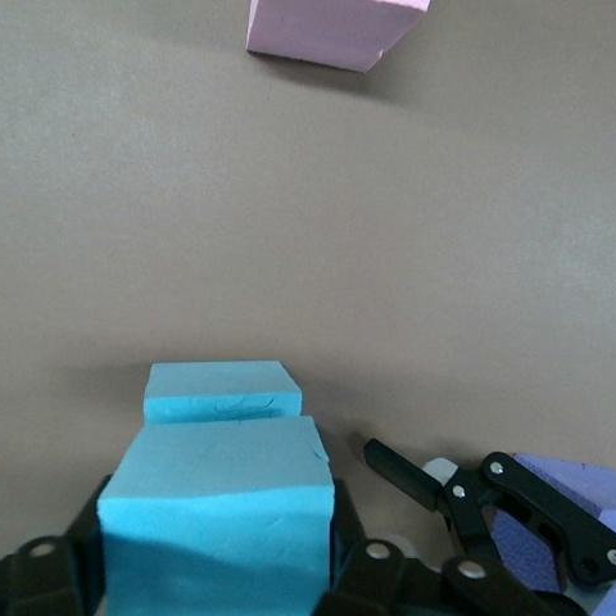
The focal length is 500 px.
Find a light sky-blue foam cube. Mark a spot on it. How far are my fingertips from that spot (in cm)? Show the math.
Where the fingertips would meet: pixel (225, 501), depth: about 16.4 cm
Light sky-blue foam cube: pixel (217, 510), depth: about 12.6 cm
Ahead = object depth - fingertip depth = 12.6 - 16.4 = -3.8 cm
Right of the fingertips: about 0.0 cm
Down from the fingertips: about -1.2 cm
Distance = sqrt(ahead^2 + right^2 + down^2) = sqrt((-3.8)^2 + 0.0^2 + (-1.2)^2) = 4.0 cm
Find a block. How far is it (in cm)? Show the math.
Location: (348, 35)
Edge pixels: (248, 35), (401, 35)
Size in the image = 401 - 248 = 153 px
True size: about 6.4 cm
Depth = focal length * true size / size in the image = 500 * 6.4 / 153 = 20.9 cm
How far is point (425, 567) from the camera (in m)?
0.11
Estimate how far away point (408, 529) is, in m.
0.28
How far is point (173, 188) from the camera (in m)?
0.23
